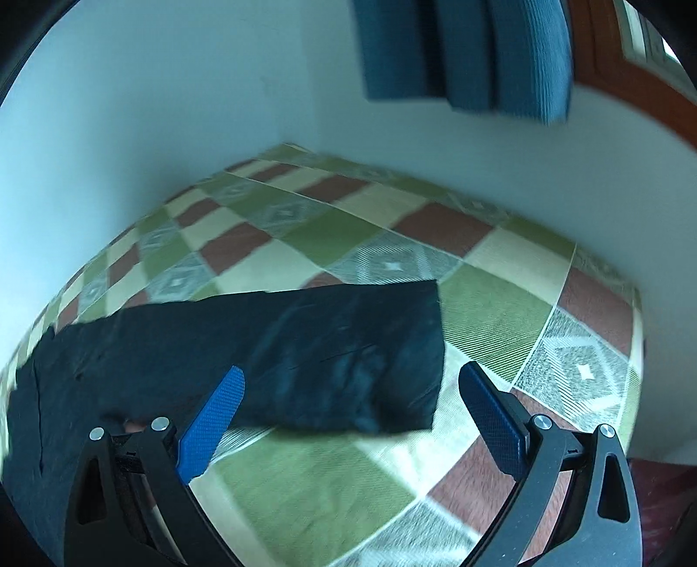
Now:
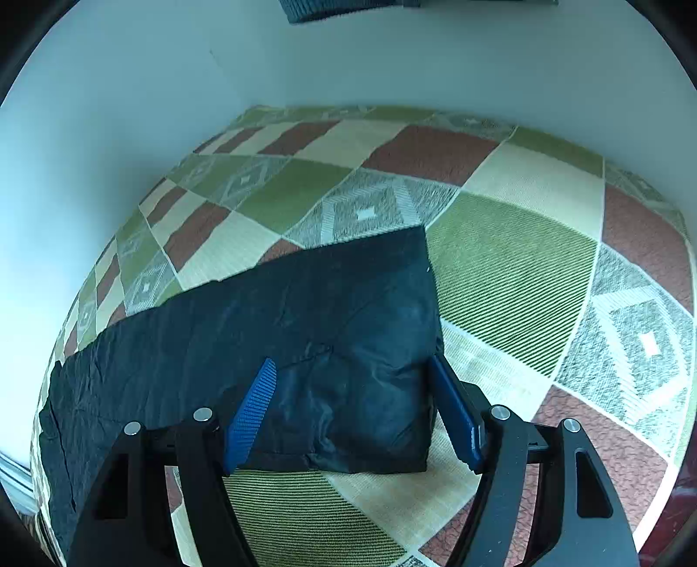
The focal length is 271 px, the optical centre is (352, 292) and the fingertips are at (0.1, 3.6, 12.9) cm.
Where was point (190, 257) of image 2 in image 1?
[230, 266]
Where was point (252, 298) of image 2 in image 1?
[309, 309]
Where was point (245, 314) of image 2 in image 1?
[303, 318]
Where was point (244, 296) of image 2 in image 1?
[301, 306]
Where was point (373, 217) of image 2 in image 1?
[399, 269]
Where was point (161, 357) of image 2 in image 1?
[206, 342]
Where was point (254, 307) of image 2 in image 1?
[311, 314]
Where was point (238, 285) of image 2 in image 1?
[293, 298]
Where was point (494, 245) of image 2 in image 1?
[482, 300]
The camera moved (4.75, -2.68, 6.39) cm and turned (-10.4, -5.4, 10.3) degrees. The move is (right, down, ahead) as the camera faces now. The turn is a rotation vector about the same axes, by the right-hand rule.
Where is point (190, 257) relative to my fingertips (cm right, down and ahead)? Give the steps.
Match in image 1: (230, 266)
Lens distortion: too large to triangulate
Depth by eye ~ 26.2 cm
Right of the camera ~ -18.2 cm
Down from the camera ~ -4.0 cm
From the fingertips = (right, down, depth) - fingertips = (-18.2, -4.0, 26.2) - (0.1, 3.6, 12.9) = (-18.3, -7.6, 13.3) cm
Is that point where the fingertips would close? no
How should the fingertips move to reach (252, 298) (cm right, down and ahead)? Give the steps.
Match in image 1: (309, 309)
Lens distortion: small
With the camera's turn undone = (309, 309) rotated by (10.4, 5.4, -10.3) degrees = (334, 265)
Parallax in x = 334 - 252 = 82 px
Pixels from centre = 334 - 352 = -18 px
Depth = (focal length * move right - pixels from centre * move ahead) / parallax = (271 * 4.75 - (-18) * 6.39) / 82 = (1287.25 - (-115.02)) / 82 = 1402.27 / 82 = 17.1 cm
Right of the camera ~ -6.6 cm
Down from the camera ~ 0.4 cm
From the fingertips = (right, down, depth) - fingertips = (-6.6, 0.4, 17.1) - (0.1, 3.6, 12.9) = (-6.7, -3.2, 4.2) cm
Is that point where the fingertips would close? no
